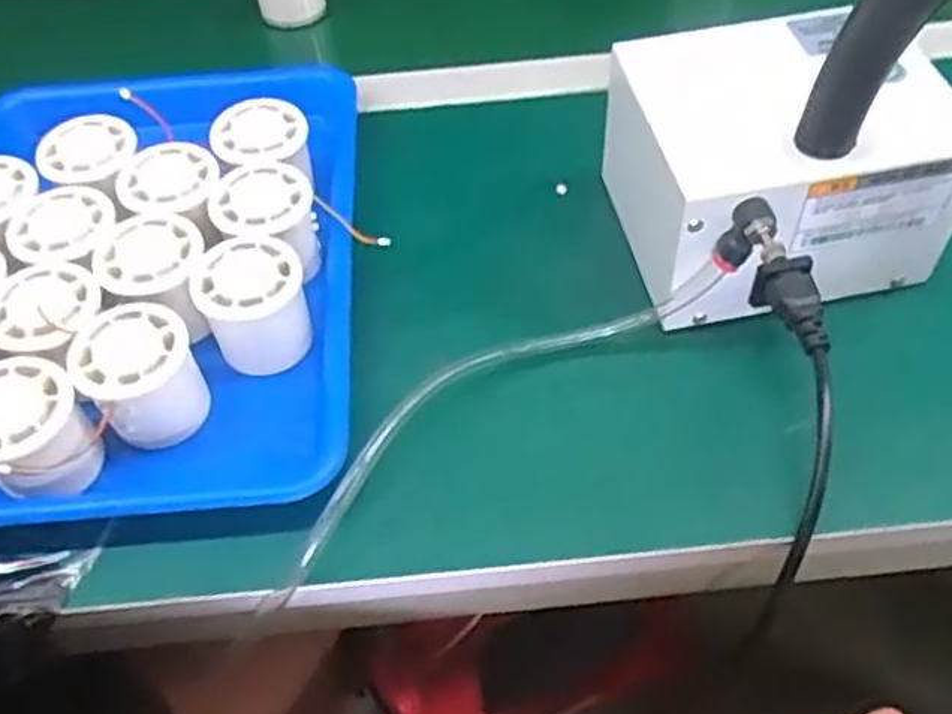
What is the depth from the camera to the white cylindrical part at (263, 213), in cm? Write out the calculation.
Edges: (304, 173), (304, 280)
Real span across the line of sight ≈ 6.3 cm
Span in the image = 280 - 173 = 107 px
Focal length ≈ 900 px
Distance from the camera = focal length * real span / span in the image = 900 * 6.3 / 107 = 53.0 cm
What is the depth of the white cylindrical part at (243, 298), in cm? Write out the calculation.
Edges: (252, 236), (253, 377)
Real span across the line of sight ≈ 7.8 cm
Span in the image = sqrt((253 - 252)^2 + (377 - 236)^2) = 141 px
Distance from the camera = focal length * real span / span in the image = 900 * 7.8 / 141 = 49.8 cm
